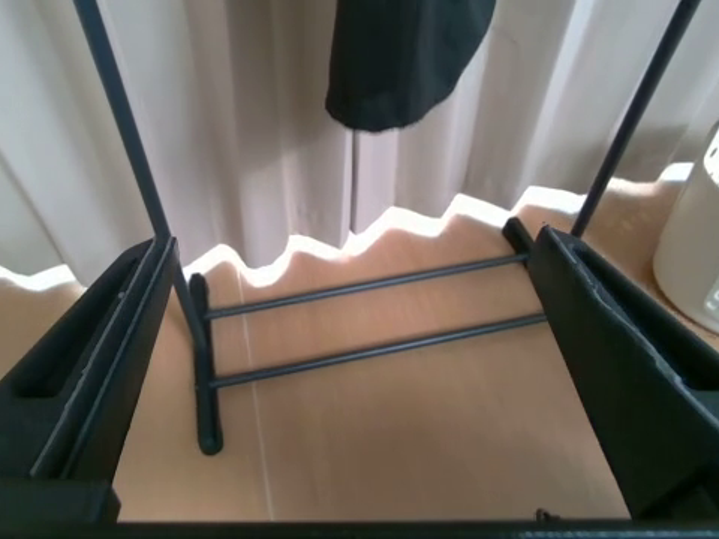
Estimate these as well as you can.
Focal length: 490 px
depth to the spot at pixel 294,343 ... 100.9 centimeters
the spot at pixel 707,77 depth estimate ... 112.4 centimeters
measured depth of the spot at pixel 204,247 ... 111.6 centimeters
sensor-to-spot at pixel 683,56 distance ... 108.4 centimeters
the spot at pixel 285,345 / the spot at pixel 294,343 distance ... 1.9 centimeters
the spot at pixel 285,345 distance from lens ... 100.6 centimeters
